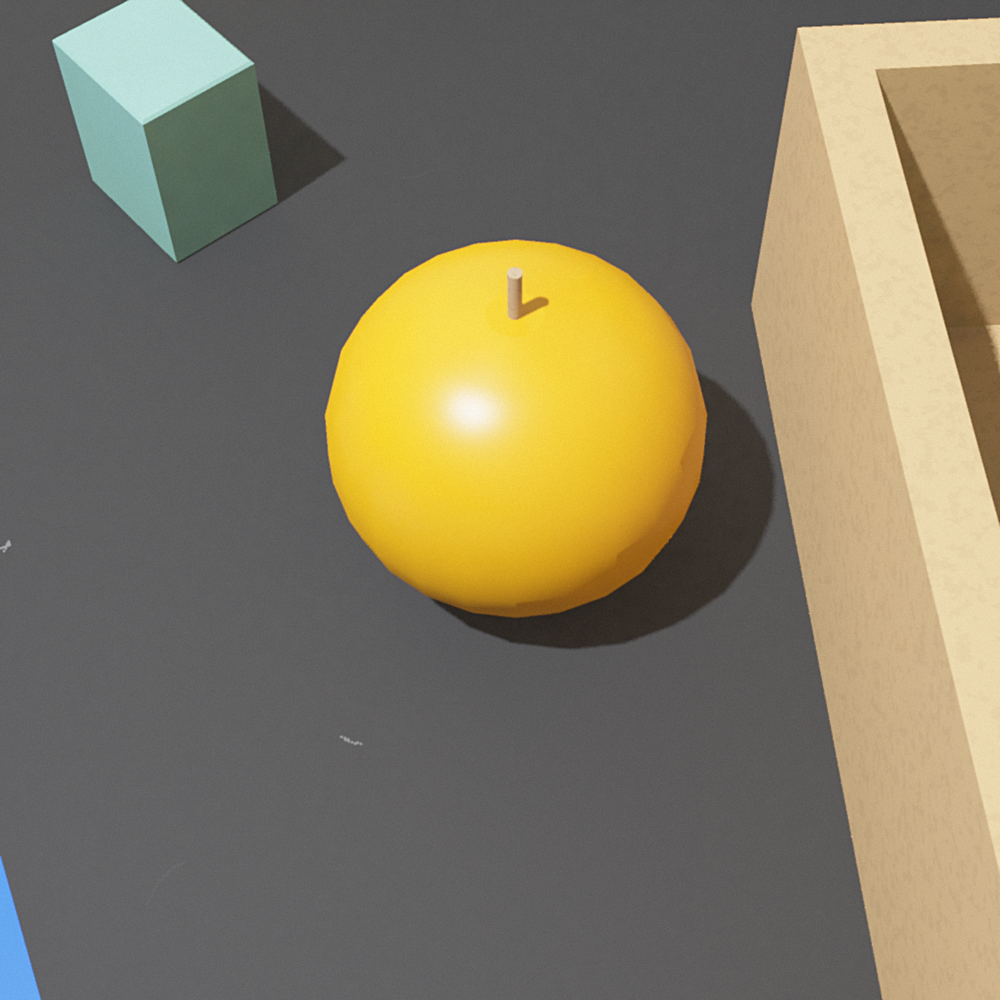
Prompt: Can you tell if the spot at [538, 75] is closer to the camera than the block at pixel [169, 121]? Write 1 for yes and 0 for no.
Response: 0

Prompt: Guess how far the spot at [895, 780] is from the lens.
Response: approx. 26.2 centimeters

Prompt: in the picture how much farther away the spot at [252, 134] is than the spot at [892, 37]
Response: approx. 6.2 centimeters

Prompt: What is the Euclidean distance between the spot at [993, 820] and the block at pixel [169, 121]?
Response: approx. 21.8 centimeters

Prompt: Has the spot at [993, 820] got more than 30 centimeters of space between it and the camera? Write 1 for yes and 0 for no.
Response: 0

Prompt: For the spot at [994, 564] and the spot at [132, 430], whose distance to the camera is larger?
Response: the spot at [132, 430]

